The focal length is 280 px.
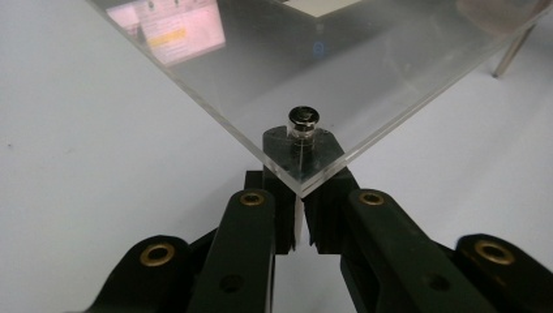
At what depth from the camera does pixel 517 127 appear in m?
0.193

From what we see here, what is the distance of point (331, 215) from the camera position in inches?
3.21

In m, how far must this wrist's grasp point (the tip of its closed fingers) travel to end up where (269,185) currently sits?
0.031

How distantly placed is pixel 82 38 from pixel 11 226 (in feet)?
0.429

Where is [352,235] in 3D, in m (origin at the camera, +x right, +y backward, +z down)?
(0.020, -0.075, 0.021)

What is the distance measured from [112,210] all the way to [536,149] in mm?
248

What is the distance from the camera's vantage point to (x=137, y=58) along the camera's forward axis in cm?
18.3

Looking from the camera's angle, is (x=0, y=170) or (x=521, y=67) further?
(x=521, y=67)

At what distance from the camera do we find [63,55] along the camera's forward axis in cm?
17.5

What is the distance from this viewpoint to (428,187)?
0.153 metres

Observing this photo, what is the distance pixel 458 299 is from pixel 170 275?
51mm

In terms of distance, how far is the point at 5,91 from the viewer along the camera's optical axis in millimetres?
153

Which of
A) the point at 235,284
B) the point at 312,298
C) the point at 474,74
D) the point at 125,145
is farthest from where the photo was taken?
the point at 474,74

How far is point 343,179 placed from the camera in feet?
0.275

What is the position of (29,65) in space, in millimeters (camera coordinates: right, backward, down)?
(-146, -166, -54)

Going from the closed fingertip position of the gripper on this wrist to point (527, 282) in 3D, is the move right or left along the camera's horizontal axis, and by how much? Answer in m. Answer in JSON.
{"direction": "right", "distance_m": 0.037}

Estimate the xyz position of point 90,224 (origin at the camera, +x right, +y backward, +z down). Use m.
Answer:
(-0.078, -0.118, 0.029)

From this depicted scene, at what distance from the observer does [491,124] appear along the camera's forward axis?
0.190m

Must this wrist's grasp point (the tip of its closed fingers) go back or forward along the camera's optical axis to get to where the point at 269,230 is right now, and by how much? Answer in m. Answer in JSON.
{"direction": "back", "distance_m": 0.048}

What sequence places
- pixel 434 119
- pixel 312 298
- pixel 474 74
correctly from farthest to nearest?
1. pixel 474 74
2. pixel 434 119
3. pixel 312 298

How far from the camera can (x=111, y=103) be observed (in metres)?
0.158

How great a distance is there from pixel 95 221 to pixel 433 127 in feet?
0.636

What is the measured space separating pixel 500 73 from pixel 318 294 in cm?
23.4

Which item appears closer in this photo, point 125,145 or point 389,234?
point 389,234

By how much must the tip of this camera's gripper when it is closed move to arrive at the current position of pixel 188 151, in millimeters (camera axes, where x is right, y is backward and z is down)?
(-55, -34, -4)

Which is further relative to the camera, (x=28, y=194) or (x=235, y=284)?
(x=28, y=194)

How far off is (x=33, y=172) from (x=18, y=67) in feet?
0.264
